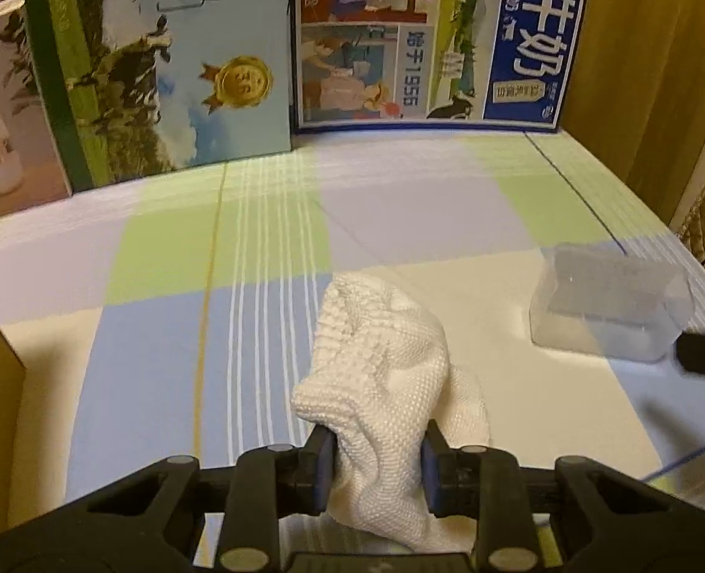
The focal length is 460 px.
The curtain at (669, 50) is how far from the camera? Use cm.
50.2
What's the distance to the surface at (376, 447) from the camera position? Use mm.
122
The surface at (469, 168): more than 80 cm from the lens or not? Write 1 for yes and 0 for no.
0
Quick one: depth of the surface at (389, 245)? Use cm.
29.7
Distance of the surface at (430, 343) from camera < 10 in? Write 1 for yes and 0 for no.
1
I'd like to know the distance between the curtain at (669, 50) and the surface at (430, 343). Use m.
0.688
